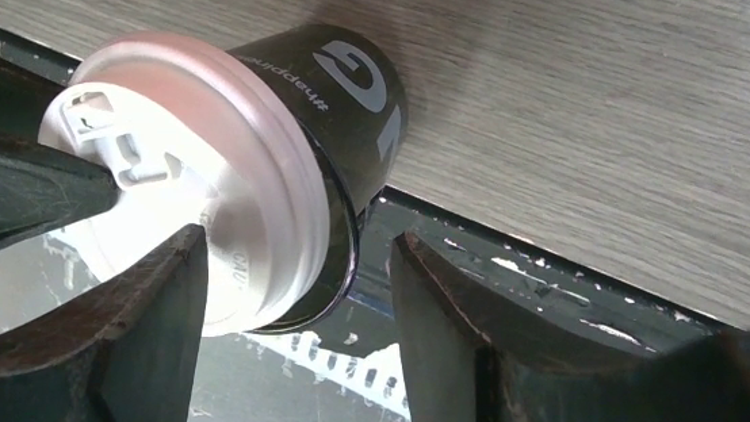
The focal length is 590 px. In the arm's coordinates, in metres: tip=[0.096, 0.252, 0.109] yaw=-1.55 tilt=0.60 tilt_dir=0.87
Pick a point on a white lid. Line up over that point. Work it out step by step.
White lid: at (167, 112)
Spot straight below the gripper: (297, 244)
Error right in the image ≈ -0.027 m
Error up in the image ≈ 0.036 m
Image right, in the arm's axes = (cos(yaw), sin(yaw)) = (cos(-1.55), sin(-1.55)) = (0.021, -1.000)
Image up, in the arm's axes = (-sin(yaw), cos(yaw)) = (1.000, 0.021)
Move = error right × image right + error up × image up = -0.027 × (0.021, -1.000) + 0.036 × (1.000, 0.021) = (0.035, 0.028) m
New position = tip + move = (0.096, 0.252) + (0.035, 0.028) = (0.131, 0.280) m
Length of the move = √(0.035² + 0.028²) = 0.045 m
Lined up before the move (within 0.02 m)? 0.045 ≥ 0.02, so no
